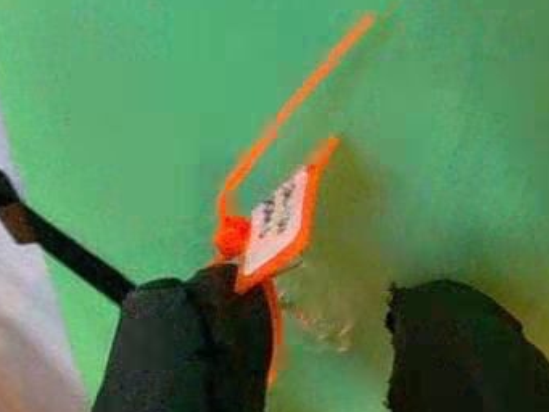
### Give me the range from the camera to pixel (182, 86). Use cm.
10.8 centimetres

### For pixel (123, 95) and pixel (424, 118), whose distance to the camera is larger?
pixel (123, 95)

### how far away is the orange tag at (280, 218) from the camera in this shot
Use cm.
9.3 centimetres

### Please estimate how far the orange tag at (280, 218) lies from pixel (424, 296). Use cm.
2.3 centimetres

